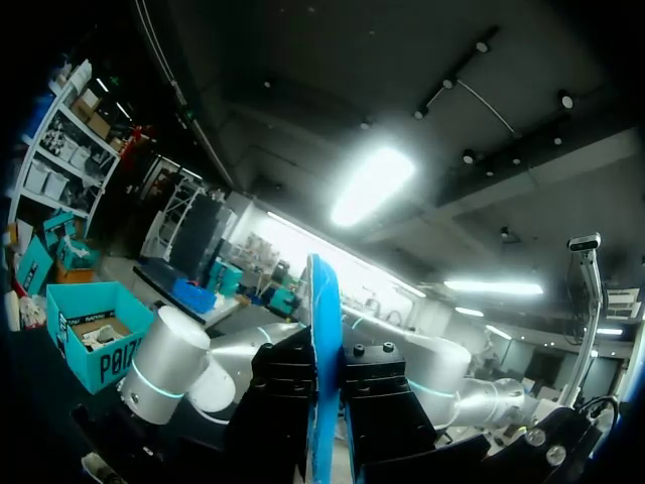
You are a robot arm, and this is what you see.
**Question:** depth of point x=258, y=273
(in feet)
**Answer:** 19.0 ft

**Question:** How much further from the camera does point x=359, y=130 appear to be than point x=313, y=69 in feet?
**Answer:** 2.3 ft

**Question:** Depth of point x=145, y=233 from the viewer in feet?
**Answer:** 9.9 ft

